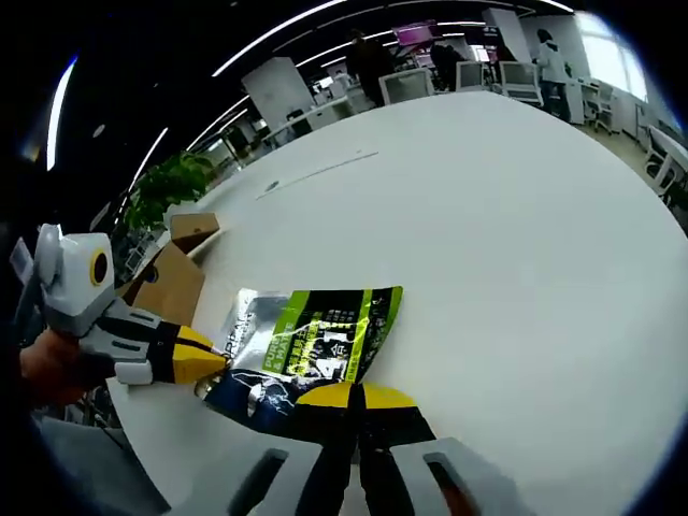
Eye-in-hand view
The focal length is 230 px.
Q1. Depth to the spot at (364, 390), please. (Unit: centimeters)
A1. 9.8cm

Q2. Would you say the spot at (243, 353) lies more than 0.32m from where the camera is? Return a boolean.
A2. False

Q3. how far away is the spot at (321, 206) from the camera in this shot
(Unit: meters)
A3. 0.293m

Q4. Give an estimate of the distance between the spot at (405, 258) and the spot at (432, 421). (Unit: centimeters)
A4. 12.0cm

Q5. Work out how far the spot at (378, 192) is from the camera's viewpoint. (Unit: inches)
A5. 10.2in

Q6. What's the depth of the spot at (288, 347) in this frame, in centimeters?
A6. 15.0cm

